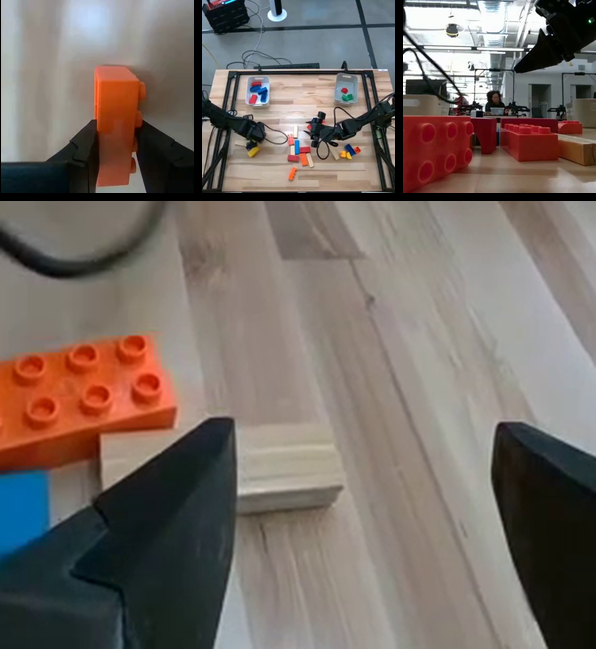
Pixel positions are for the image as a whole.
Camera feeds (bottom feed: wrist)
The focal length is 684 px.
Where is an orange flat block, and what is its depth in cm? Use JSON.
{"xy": [62, 395], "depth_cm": 20.9}
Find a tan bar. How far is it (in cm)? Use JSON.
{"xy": [288, 463], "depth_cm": 21.9}
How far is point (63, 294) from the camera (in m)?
0.259
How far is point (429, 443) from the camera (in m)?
0.255
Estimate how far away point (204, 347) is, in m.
0.259
